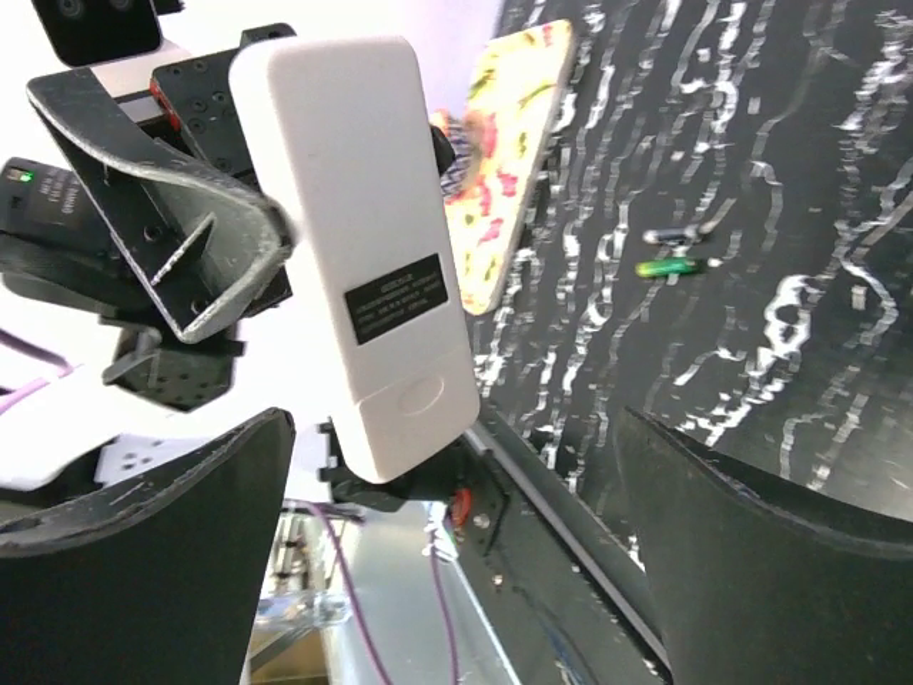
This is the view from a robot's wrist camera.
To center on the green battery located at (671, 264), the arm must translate right.
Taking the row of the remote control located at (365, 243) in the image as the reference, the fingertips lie below it.
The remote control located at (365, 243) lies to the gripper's left.
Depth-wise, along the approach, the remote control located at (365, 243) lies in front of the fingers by 4 centimeters.
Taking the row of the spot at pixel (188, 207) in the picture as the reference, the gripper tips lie below it.
